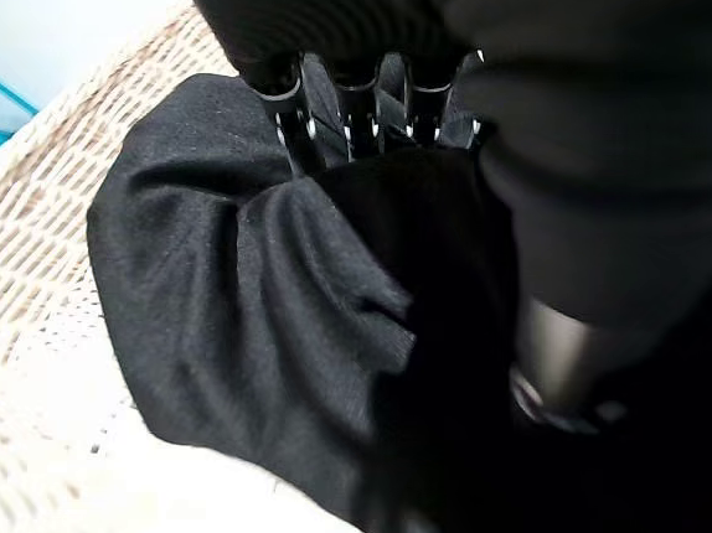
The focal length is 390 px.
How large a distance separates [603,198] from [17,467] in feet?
0.723

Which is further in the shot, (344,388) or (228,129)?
(228,129)

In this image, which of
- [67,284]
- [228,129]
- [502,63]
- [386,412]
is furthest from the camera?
[67,284]

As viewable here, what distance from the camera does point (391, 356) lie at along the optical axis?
0.096 metres

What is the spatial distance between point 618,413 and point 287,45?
4.70 inches

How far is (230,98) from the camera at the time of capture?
14.1cm

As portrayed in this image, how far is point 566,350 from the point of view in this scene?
82 mm

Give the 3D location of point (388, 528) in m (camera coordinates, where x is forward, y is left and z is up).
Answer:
(0.088, -0.008, -0.061)

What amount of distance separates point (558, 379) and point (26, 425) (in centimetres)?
21.7

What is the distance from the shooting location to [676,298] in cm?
6.9

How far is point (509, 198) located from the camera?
0.067 metres

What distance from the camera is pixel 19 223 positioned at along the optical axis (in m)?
0.201

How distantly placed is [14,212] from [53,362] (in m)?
0.077

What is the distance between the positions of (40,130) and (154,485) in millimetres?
189

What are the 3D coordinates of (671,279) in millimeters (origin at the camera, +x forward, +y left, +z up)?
(66, -55, -2)

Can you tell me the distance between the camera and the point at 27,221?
0.204 metres

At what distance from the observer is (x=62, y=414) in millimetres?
178

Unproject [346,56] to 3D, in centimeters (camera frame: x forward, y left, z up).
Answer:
(7.9, 0.2, 4.2)

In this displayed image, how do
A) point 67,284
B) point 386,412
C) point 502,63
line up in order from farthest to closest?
point 67,284, point 386,412, point 502,63

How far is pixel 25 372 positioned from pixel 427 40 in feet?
0.752

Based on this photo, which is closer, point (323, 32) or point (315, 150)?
point (323, 32)

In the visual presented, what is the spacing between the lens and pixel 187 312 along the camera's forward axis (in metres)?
0.103

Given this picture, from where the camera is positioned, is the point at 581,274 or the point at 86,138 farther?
the point at 86,138
